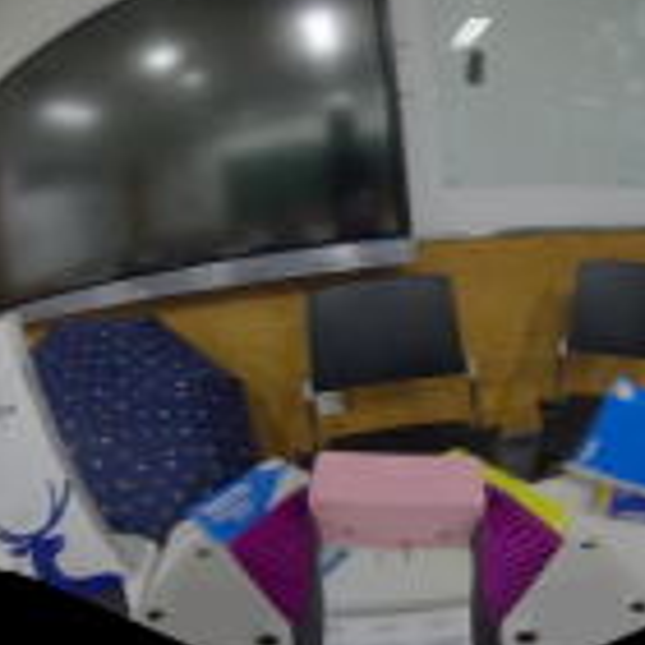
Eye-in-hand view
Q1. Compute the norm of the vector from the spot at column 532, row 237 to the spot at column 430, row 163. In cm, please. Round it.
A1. 44 cm.

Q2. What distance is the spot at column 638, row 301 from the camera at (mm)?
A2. 942 mm.

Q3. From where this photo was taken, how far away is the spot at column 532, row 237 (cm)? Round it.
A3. 125 cm.

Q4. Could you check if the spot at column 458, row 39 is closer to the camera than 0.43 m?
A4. No.

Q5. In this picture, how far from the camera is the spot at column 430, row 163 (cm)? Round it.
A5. 122 cm.

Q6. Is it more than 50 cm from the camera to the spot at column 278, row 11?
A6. Yes.

